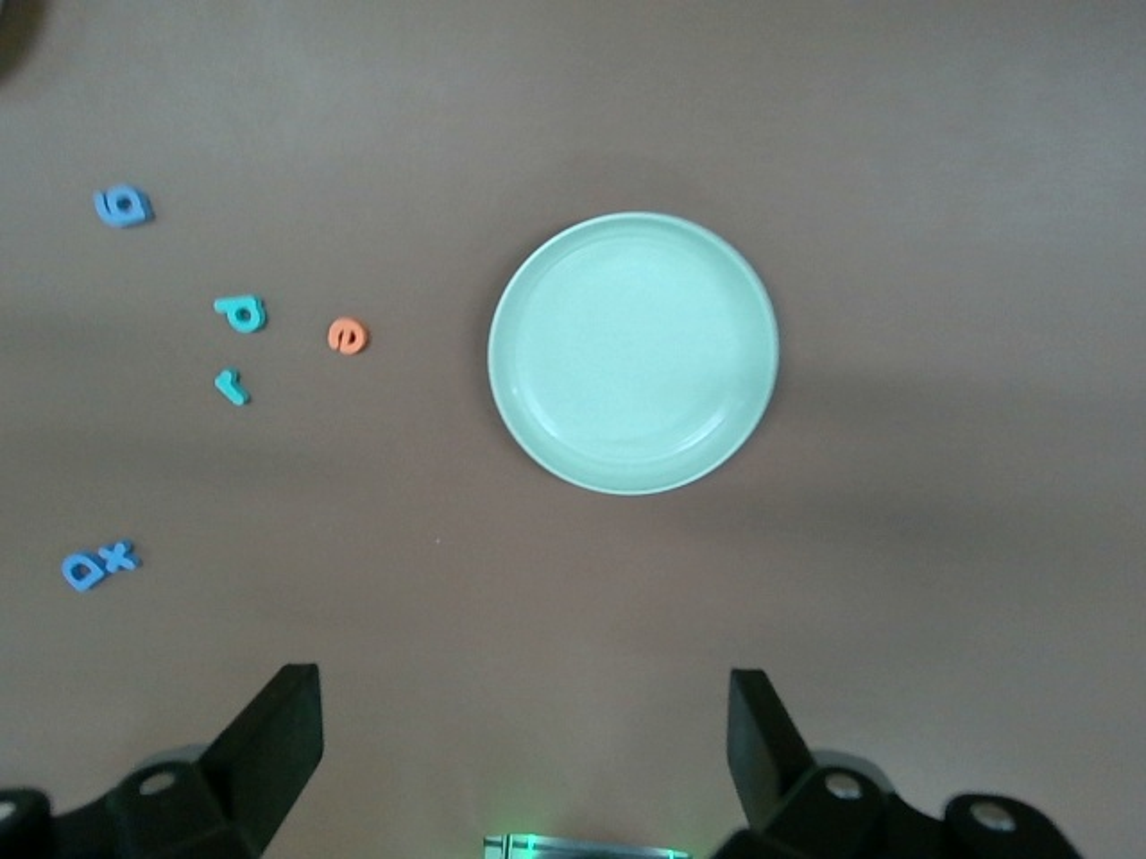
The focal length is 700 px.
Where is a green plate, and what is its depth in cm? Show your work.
Position in the image: (634, 340)
Opposite edges: (489, 353), (778, 353)
Size in pixels = 778 - 489 = 289 px
Actual size ≈ 19.9 cm
Distance = focal length × actual size / size in pixels = 700 × 19.9 / 289 = 48.2 cm
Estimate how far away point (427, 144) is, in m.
0.464
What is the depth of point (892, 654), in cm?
57.1
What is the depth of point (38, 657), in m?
0.602
